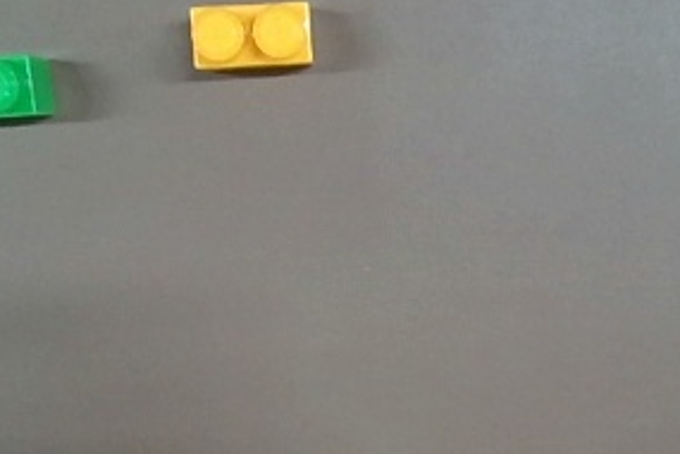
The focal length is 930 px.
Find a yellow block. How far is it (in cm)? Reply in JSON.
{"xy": [232, 34], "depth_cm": 47.2}
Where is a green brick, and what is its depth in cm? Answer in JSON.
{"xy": [5, 87], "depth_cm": 47.7}
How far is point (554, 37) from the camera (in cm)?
52.6
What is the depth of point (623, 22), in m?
0.525
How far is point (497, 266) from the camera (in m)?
0.556
